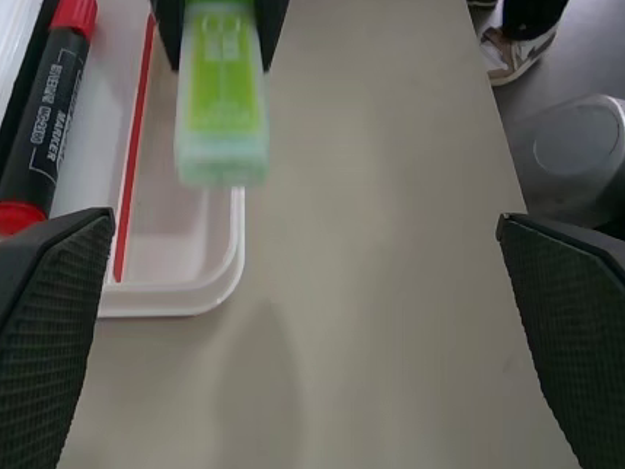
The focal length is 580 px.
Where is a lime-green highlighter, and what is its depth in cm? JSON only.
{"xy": [222, 136], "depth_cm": 13.8}
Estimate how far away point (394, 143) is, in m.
0.21
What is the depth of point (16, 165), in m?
0.19
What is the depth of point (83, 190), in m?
0.21
